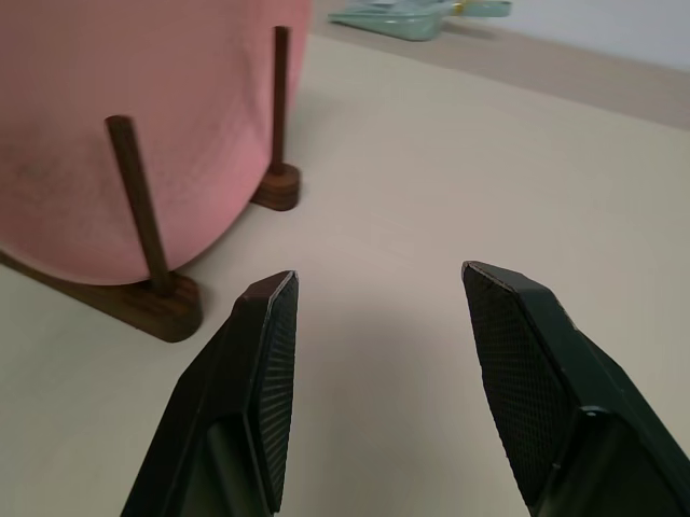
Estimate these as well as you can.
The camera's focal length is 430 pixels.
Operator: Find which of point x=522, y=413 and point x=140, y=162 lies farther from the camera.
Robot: point x=140, y=162
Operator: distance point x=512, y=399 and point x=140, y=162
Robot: 12.3 cm
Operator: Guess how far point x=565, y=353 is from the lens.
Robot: 6.3 cm
